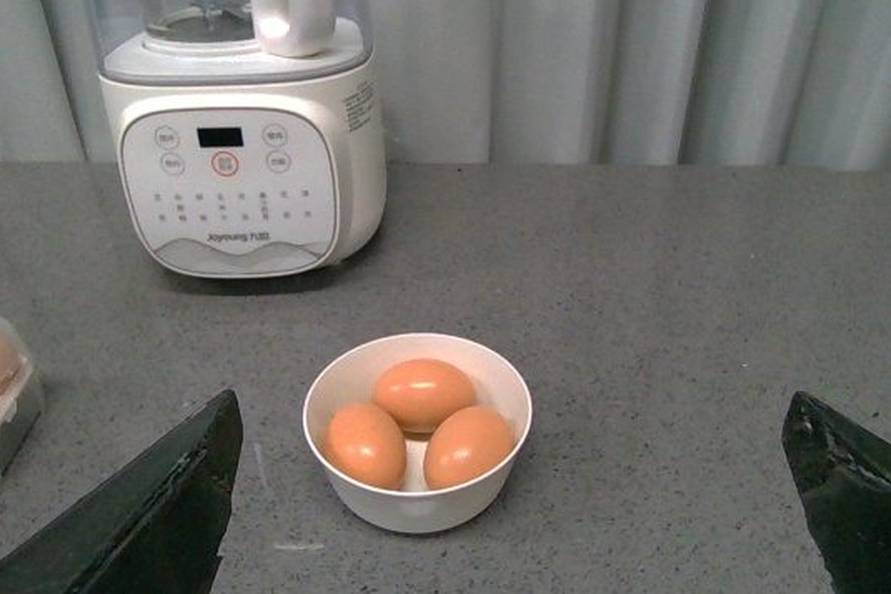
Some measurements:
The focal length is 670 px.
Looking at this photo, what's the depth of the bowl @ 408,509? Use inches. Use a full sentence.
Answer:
The estimated depth of the bowl @ 408,509 from the camera is 12.4 inches.
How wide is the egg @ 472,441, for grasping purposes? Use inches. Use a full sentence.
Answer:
A grasp on the egg @ 472,441 requires a jaw opening of about 1.9 inches.
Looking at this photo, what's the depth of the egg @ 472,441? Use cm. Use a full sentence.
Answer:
The distance between the lens and the egg @ 472,441 is 33.2 centimeters.
